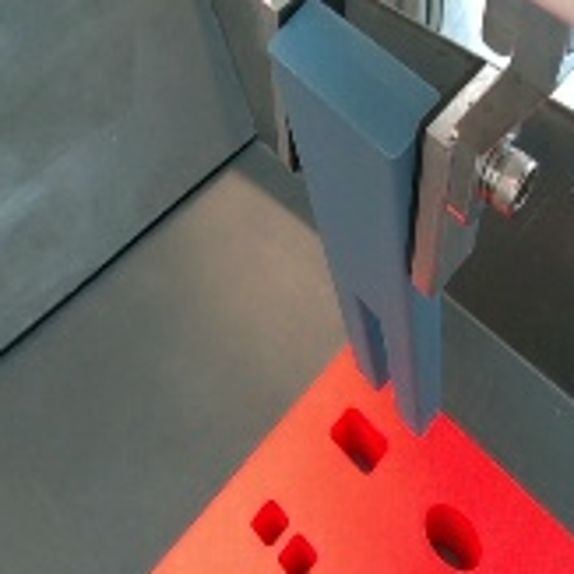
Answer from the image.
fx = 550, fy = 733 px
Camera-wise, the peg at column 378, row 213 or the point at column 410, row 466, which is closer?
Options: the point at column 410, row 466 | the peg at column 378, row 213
the peg at column 378, row 213
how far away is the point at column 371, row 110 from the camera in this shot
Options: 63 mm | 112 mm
112 mm
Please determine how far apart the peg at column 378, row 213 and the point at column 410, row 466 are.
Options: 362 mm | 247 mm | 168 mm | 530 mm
247 mm
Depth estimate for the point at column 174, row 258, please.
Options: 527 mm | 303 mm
527 mm
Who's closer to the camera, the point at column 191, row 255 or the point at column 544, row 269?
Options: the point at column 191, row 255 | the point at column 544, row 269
the point at column 544, row 269
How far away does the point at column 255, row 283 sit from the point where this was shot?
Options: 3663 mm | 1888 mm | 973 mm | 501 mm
501 mm
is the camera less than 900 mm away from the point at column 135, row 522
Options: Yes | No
Yes
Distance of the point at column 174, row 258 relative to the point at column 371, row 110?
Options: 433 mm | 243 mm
433 mm
